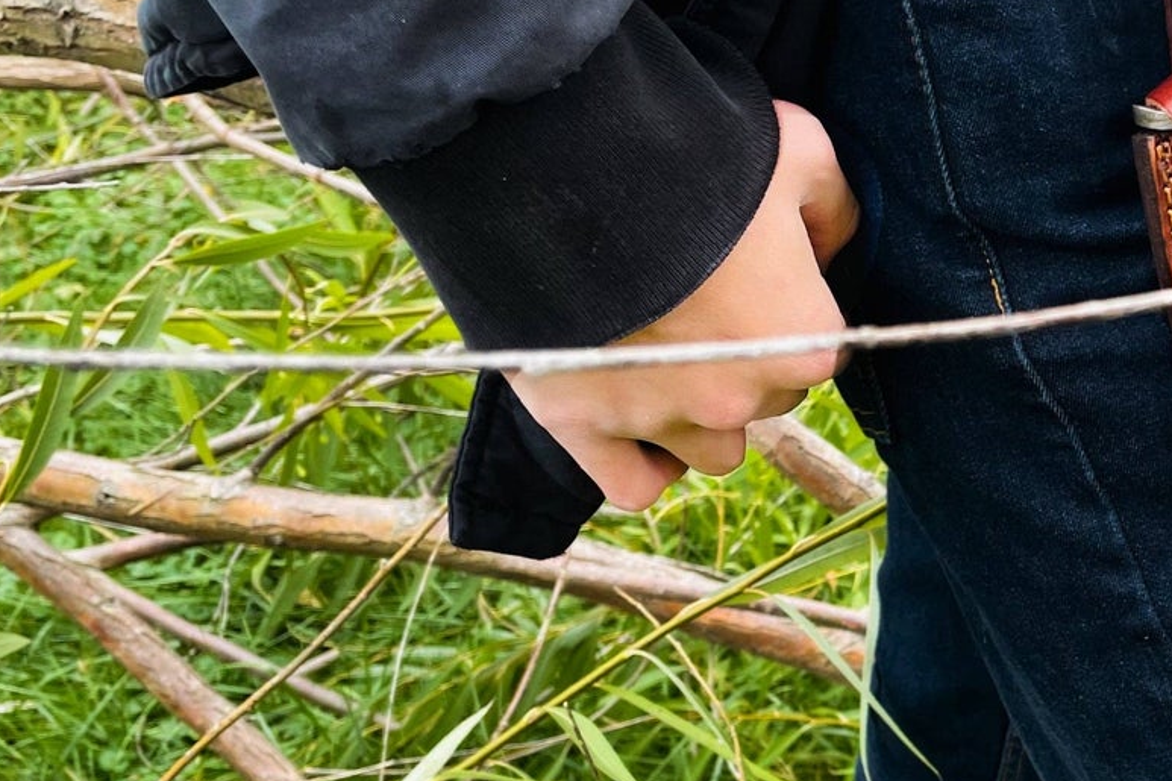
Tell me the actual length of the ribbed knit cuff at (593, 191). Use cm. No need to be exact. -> 10
